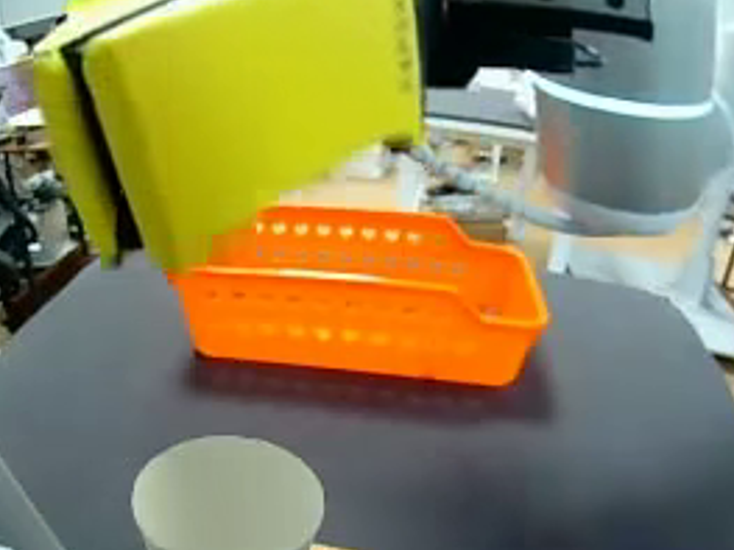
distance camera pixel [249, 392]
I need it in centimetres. It's 43.4 cm away.
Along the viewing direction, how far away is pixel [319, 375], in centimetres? Roughly 46.0 cm.
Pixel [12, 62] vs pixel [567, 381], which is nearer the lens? Pixel [567, 381] is closer to the camera.
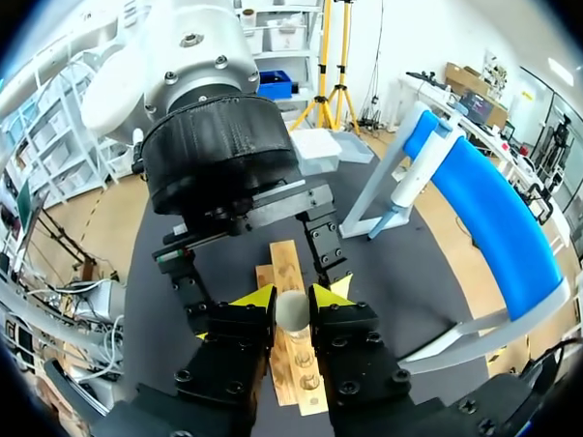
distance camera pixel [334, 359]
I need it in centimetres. It's 6.2 cm away.
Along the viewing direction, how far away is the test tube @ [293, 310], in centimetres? Roughly 10.9 cm.
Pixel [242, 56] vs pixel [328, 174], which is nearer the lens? Pixel [242, 56] is closer to the camera.
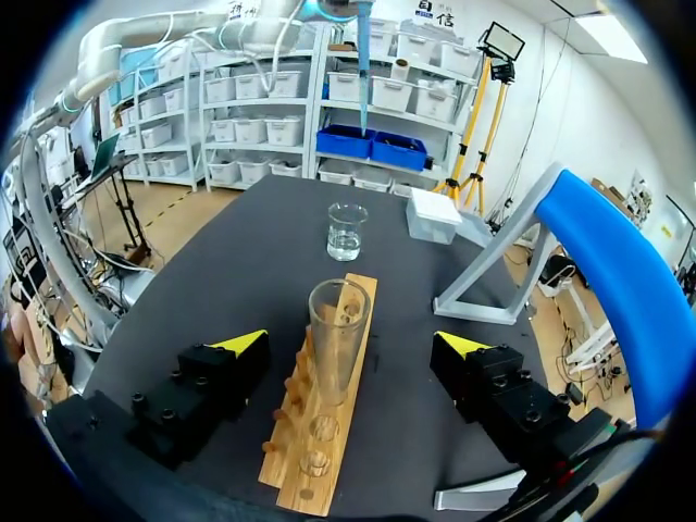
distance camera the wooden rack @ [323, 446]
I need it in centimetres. It's 11.7 cm away.
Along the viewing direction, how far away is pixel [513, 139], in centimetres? Roughly 168.2 cm.
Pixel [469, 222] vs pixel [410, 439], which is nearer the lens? Pixel [410, 439] is closer to the camera.
